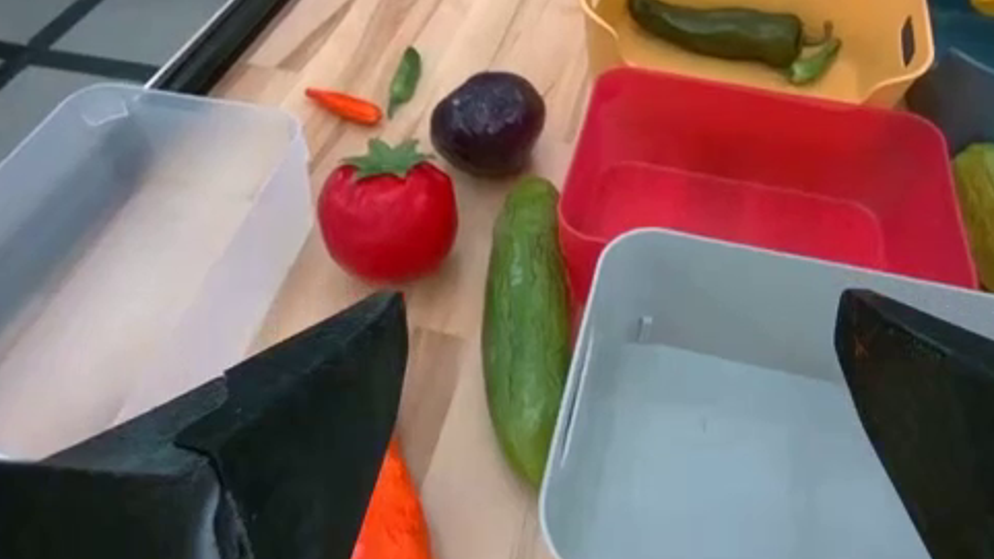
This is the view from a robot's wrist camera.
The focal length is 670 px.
Q1. If someone dragged the green pepper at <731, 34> to the tomato at <386, 209>, would that drag bring the object closer to the camera or farther from it?
A) farther B) closer
A1. B

Q2. Going by the image alone, is the green pepper on the right or the left of the tomato at <386, 209>?
A) left B) right
A2. B

Q3. If the robot picked up the cucumber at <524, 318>, which horizontal direction would it need to carry it to reach the green pepper?
A) left B) right
A3. B

